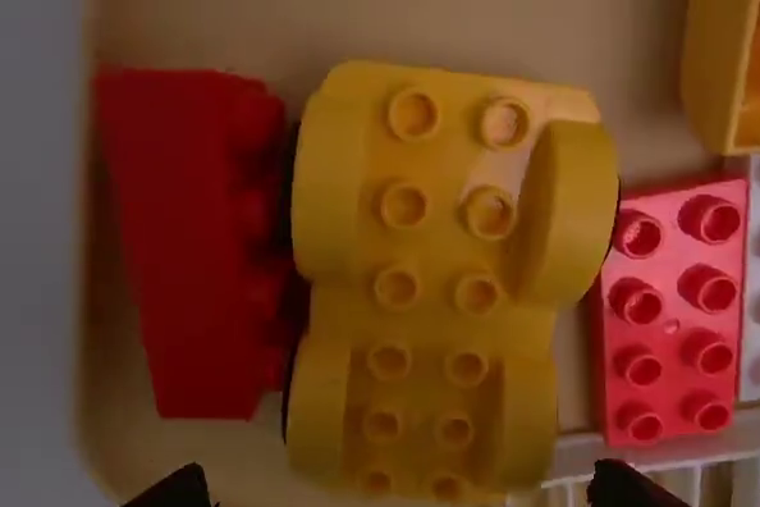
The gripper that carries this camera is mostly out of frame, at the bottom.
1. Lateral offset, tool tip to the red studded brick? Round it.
0.06 meters to the right
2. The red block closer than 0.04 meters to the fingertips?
no
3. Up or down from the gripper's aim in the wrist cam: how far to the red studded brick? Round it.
0.02 meters up
